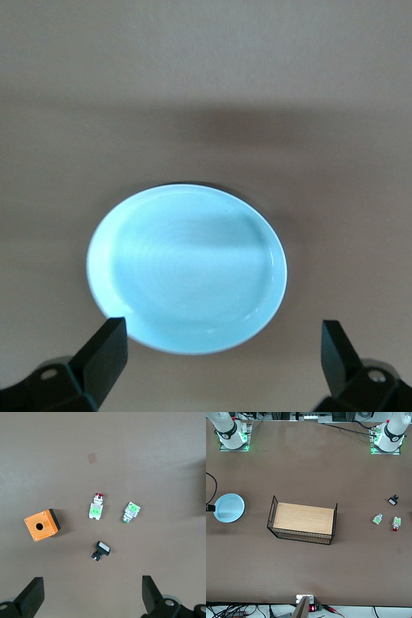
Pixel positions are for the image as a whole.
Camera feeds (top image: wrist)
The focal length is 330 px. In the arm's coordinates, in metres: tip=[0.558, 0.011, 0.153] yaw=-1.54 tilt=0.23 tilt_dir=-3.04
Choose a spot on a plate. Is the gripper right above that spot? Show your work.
Plate: pixel (187, 279)
Where the gripper would land: (233, 217)
Gap right in the picture: about -0.047 m
Gap up in the picture: about -0.066 m
Picture right, in the arm's axes = (cos(yaw), sin(yaw)) = (cos(-1.54), sin(-1.54)) = (0.031, -1.000)
Picture up, in the arm's axes = (-sin(yaw), cos(yaw)) = (1.000, 0.031)
Move = gap right * picture right + gap up * picture up = -0.047 * (0.031, -1.000) + (-0.066) * (1.000, 0.031) = (-0.067, 0.045) m
Goal = tip + move = (0.558, 0.011) + (-0.067, 0.045) = (0.491, 0.056) m
Length of the move = sqrt((-0.067)^2 + 0.045^2) = 0.081 m
Lined up (within 0.02 m)? 0.081 >= 0.02, so no
